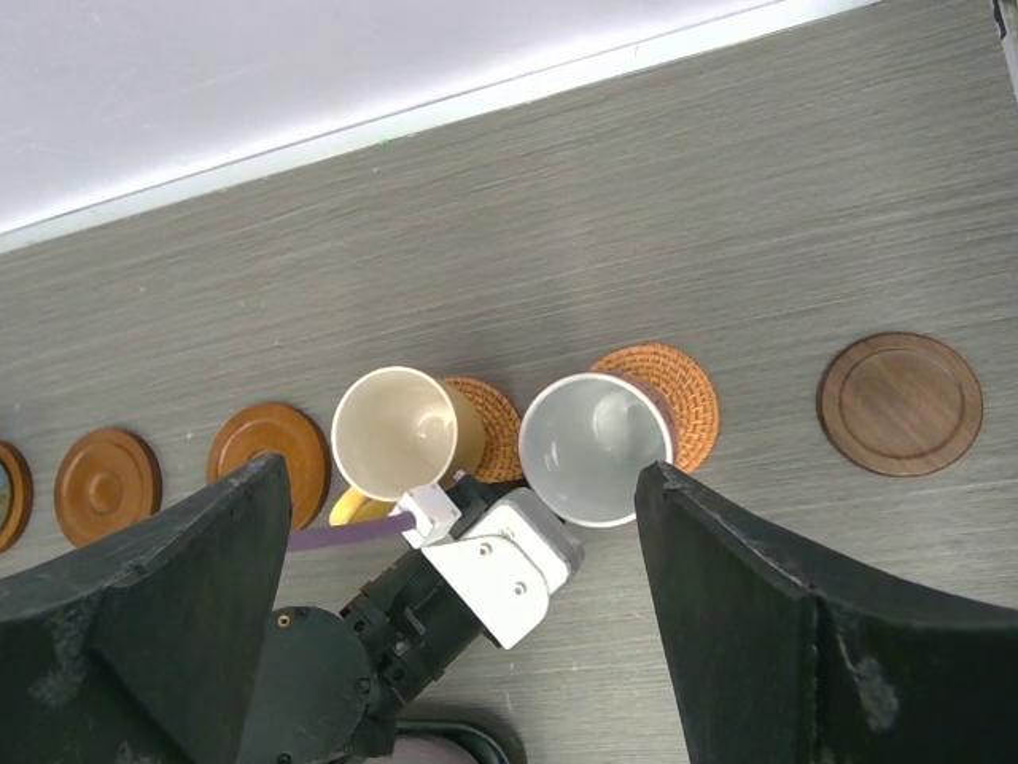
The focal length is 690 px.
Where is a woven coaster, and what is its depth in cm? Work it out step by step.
Pixel: (678, 373)
Opposite edges: (628, 347), (713, 444)
Apparent size = √((713 - 628)² + (444 - 347)²) = 129 px
Real size ≈ 8.7 cm
Distance = focal length × real size / apparent size = 690 × 8.7 / 129 = 46.5 cm
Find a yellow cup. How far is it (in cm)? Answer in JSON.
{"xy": [406, 441], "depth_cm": 48.4}
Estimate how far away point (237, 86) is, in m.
0.519
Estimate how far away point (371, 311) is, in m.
0.550
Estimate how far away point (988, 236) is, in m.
0.426
